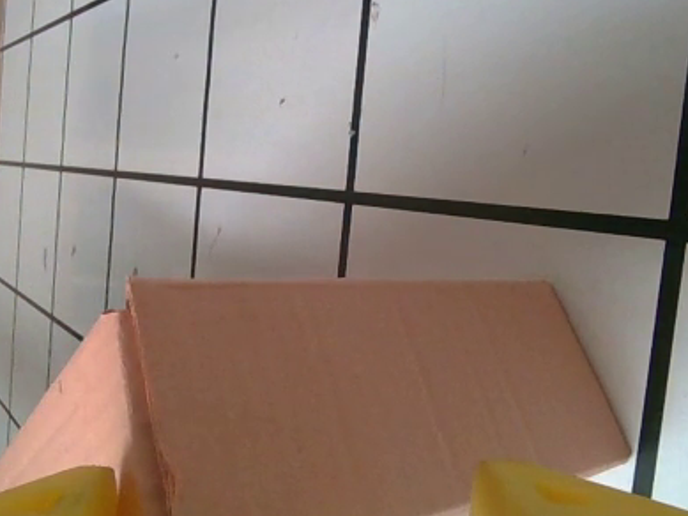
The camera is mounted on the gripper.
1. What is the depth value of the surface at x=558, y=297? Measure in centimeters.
About 16.0 centimetres.
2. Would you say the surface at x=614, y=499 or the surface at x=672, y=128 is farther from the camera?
The surface at x=672, y=128.
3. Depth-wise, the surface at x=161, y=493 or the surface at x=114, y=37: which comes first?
The surface at x=161, y=493.
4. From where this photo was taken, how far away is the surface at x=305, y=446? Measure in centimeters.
About 9.9 centimetres.
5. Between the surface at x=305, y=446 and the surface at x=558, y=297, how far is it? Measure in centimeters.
About 8.2 centimetres.
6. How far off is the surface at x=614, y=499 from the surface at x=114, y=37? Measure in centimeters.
About 36.6 centimetres.
